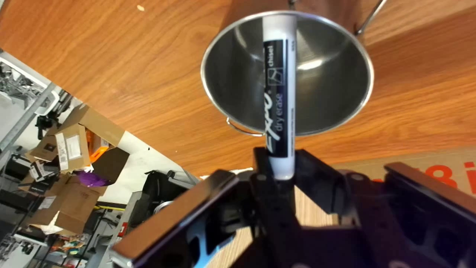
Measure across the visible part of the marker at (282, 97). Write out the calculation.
True span ≈ 1.6 cm
Endpoints: (264, 97), (295, 97)
Apparent span = 295 − 264 = 31 px
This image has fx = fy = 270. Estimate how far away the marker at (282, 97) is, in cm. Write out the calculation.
Distance from the camera = focal length × true span / apparent span = 270 × 1.6 / 31 = 13.9 cm
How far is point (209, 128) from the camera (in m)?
0.353
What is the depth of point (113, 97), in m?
0.343
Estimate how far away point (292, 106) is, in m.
0.142
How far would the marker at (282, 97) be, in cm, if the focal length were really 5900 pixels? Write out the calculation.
Distance from the camera = focal length × true span / apparent span = 5900 × 1.6 / 31 = 304.5 cm
